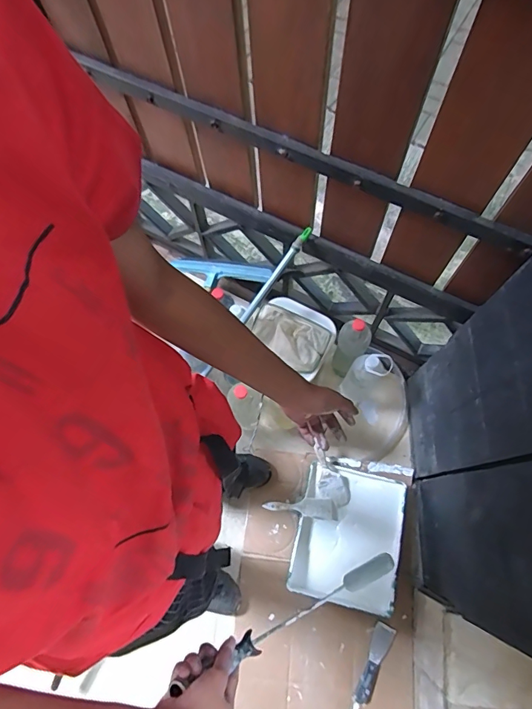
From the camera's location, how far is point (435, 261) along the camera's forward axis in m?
1.033

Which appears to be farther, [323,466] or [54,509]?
[323,466]

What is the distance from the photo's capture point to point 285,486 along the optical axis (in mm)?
1300

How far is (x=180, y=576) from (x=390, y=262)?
925 millimetres

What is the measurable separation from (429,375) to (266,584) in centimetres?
72.9

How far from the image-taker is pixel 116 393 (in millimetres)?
278

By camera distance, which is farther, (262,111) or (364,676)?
(364,676)

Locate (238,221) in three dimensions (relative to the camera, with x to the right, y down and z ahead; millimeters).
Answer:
(-75, -369, 1220)

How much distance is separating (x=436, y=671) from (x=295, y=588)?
0.369 m

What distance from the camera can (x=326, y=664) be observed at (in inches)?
44.89

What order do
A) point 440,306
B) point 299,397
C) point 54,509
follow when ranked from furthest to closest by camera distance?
point 440,306 > point 299,397 > point 54,509

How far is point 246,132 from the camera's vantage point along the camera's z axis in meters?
0.917

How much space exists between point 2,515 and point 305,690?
122.3 cm

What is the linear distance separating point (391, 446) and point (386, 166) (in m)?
0.816

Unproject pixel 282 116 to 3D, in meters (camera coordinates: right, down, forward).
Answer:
(0.032, -0.459, 0.850)

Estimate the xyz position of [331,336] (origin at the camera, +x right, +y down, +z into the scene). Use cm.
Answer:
(18.3, -4.9, 121.7)

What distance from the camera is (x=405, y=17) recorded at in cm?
60.2

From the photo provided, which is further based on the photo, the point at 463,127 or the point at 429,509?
the point at 429,509

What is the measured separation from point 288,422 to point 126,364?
110.4 cm

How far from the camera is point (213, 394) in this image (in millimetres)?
541

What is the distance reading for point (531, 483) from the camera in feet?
2.276

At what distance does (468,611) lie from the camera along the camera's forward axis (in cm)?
92.0

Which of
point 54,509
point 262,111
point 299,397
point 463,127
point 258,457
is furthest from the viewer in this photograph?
point 258,457
